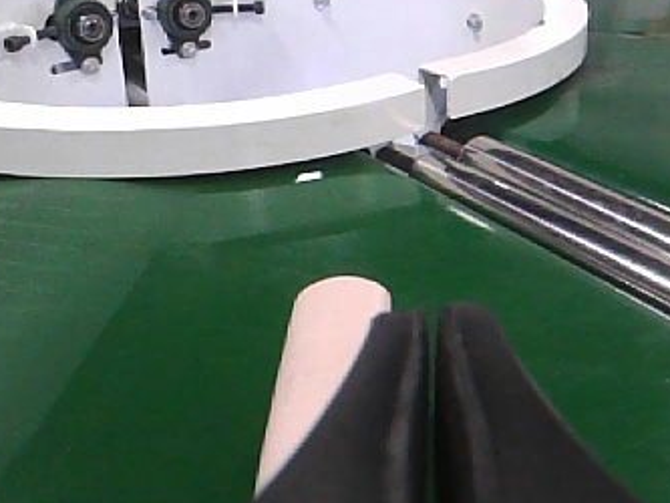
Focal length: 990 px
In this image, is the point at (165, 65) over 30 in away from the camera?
Yep
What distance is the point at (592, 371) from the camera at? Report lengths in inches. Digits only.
17.1
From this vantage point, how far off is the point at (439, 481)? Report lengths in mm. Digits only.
102
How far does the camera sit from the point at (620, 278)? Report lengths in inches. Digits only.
19.9
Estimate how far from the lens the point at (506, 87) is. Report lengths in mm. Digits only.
707
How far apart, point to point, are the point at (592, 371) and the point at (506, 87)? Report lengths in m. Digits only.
0.321
